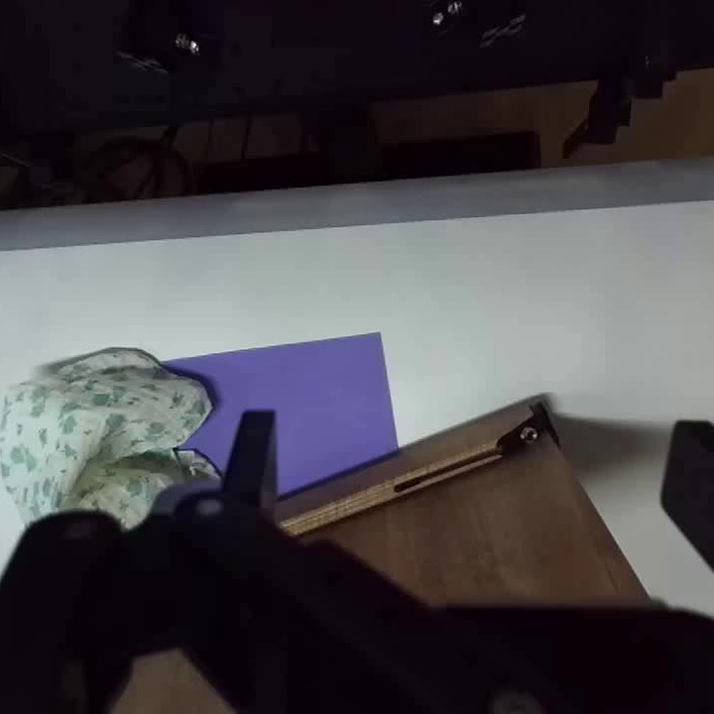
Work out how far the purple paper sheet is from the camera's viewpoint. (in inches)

23.2 in

